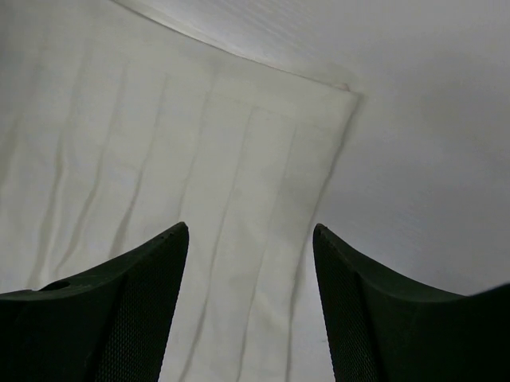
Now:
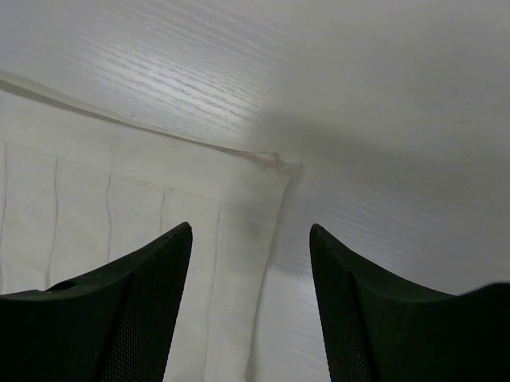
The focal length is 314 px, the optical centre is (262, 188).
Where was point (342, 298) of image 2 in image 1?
on the gripper
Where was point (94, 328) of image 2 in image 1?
on the gripper
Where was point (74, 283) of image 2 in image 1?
on the gripper
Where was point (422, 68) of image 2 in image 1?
out of view
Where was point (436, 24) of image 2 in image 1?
out of view
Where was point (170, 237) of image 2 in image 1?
on the gripper
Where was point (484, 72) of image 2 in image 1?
out of view
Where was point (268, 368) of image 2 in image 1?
hidden
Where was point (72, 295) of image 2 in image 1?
on the gripper
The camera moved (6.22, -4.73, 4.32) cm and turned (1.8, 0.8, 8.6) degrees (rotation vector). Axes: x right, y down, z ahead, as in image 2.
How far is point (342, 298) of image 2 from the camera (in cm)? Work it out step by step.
Match in image 1: it moves with the camera, so can't triangulate
Depth by eye: about 8.5 cm
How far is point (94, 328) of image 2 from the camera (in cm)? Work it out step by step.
Match in image 1: it moves with the camera, so can't triangulate
Depth by eye: about 6.2 cm
